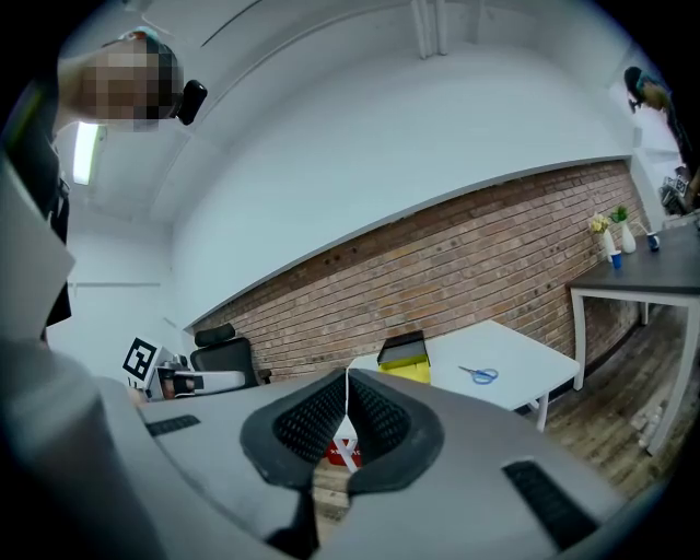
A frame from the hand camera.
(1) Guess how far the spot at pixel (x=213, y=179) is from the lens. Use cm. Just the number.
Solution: 127.5
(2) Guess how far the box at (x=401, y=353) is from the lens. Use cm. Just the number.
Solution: 63.6
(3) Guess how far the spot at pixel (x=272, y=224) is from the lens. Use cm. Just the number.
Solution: 99.8
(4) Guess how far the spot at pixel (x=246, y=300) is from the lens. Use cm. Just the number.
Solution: 127.2
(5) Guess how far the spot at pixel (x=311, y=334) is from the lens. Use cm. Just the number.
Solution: 106.1
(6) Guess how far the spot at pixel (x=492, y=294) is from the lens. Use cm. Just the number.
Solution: 71.0
